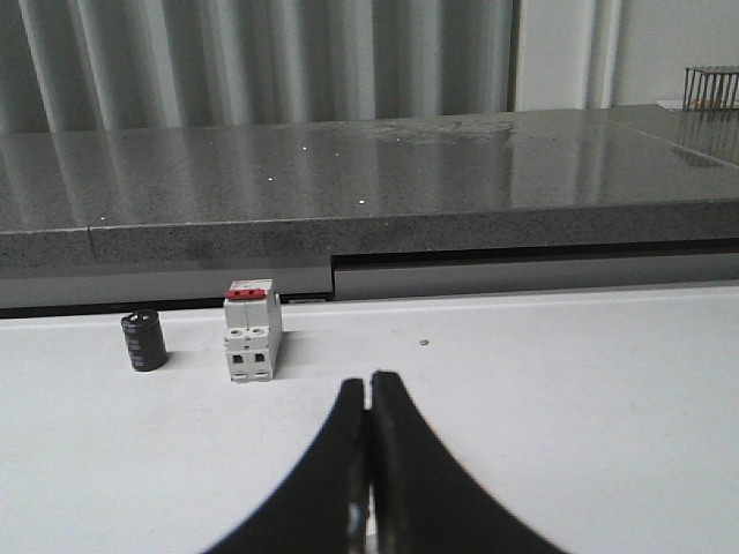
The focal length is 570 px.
**Question:** Estimate the distance from the camera to the surface at (448, 251). A rough figure will do.
**Answer:** Relative to the camera, the surface at (448, 251) sits at a depth of 23 in.

**Question:** distance from camera to the surface at (710, 358)? A rough figure will do.
**Answer:** The distance from the camera to the surface at (710, 358) is 18 in.

**Question:** Need to know the nearer one: the surface at (57, 463) or the surface at (558, 96).
**Answer:** Comparing how far the surface at (57, 463) and the surface at (558, 96) are from the camera, the nearer is the surface at (57, 463).

**Question:** Camera distance of the surface at (335, 470)? A rough figure will do.
**Answer:** The range from the camera to the surface at (335, 470) is 3 in.

**Question:** How far does the surface at (202, 506) lie from the point of view of this shot? A rough figure will do.
**Answer:** As far as I can tell, the surface at (202, 506) is 14 in from the camera.

